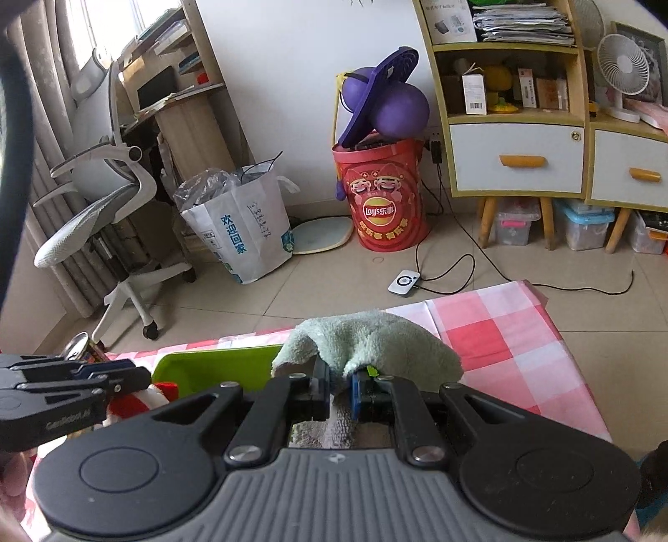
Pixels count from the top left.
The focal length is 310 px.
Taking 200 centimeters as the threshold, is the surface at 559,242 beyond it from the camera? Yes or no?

no

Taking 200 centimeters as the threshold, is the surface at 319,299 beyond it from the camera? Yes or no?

no

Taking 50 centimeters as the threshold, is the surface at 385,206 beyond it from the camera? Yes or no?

yes

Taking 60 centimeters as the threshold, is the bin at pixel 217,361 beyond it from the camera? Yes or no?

no

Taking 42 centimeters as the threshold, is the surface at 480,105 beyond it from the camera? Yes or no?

yes

